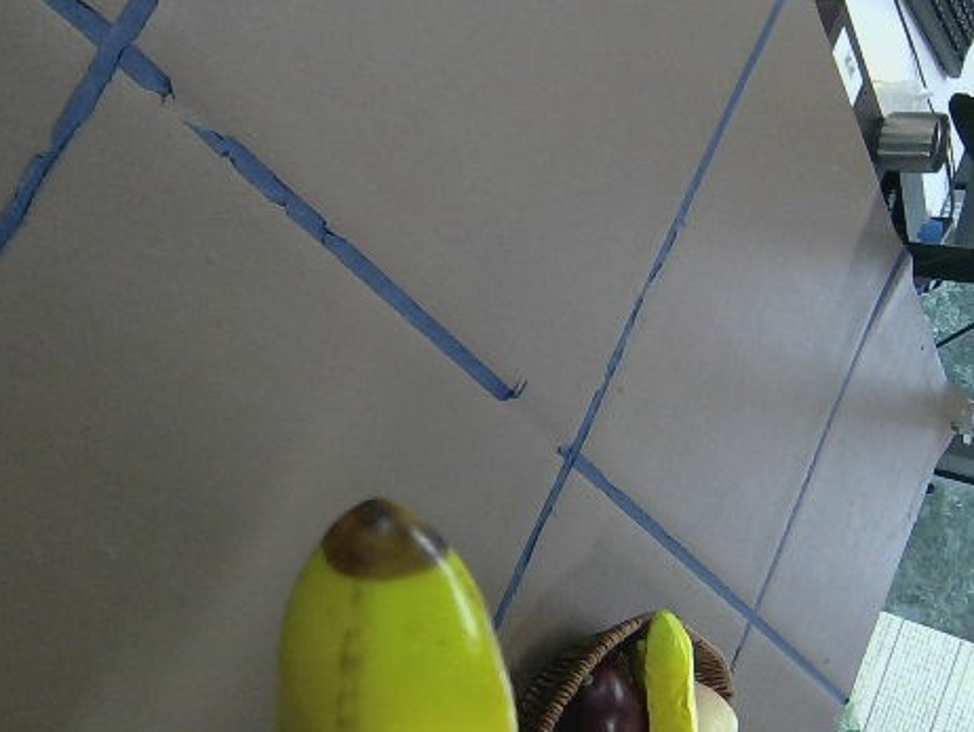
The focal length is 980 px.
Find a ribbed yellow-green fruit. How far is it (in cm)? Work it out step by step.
Location: (397, 718)
Edge pixels: (279, 678), (507, 678)
Size in pixels = 507 - 279 = 228 px
Real size ≈ 3.2 cm
Distance from the camera = focal length * real size / size in pixels = 980 * 3.2 / 228 = 13.8 cm
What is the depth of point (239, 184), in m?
0.398
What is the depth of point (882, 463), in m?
1.080
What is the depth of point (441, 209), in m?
0.487
